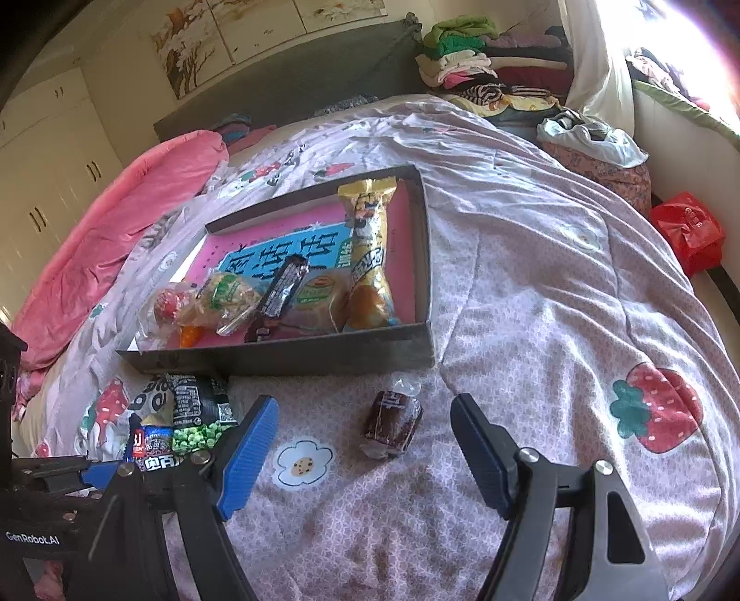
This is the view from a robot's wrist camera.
[request] So how far is the spot at x=503, y=341 from the spot at x=475, y=250? Give it in cm. Round it. Digits only.
[reply] 8
[request] Which of the two, the spot at x=591, y=197 or the spot at x=273, y=364, is further from the camera?
[reply] spot at x=591, y=197
[request] How long would a straight line from the spot at x=428, y=321 to the spot at x=591, y=197 be? Give it in cm. Round it. Digits only.
[reply] 24
[request] In three-dimensional space, how far apart are the spot at x=134, y=431 and the spot at x=273, y=364? Give it in cm. Round it. Digits only.
[reply] 11
[request] If I'm looking through this camera, how far away is the spot at x=475, y=250? Give it in cm. Round it. Digits only.
[reply] 20
[request] Which of the two, the spot at x=428, y=321 or the spot at x=503, y=341, is further from the camera?
[reply] spot at x=503, y=341
